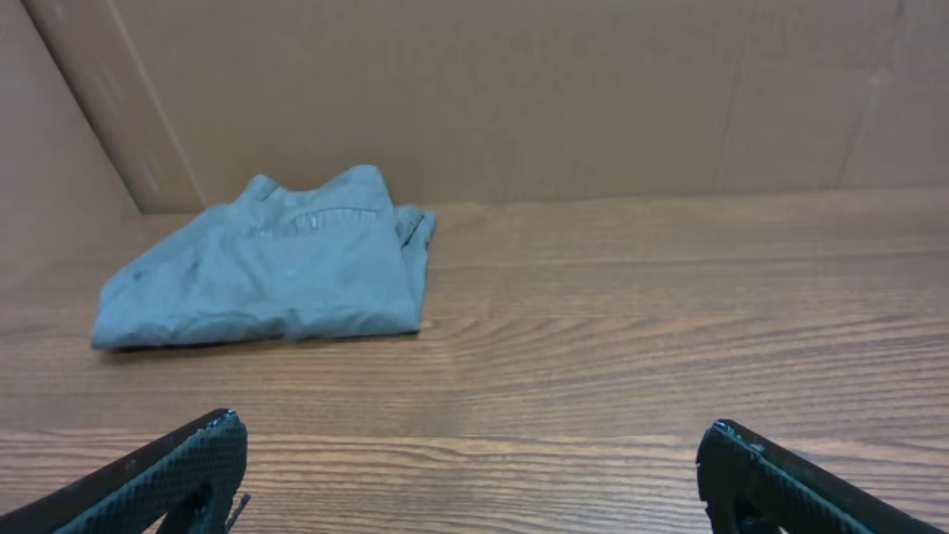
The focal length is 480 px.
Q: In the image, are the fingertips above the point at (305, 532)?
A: yes
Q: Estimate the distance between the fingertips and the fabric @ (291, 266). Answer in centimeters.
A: 38.2
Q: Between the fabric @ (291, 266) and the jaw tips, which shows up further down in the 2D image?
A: the jaw tips
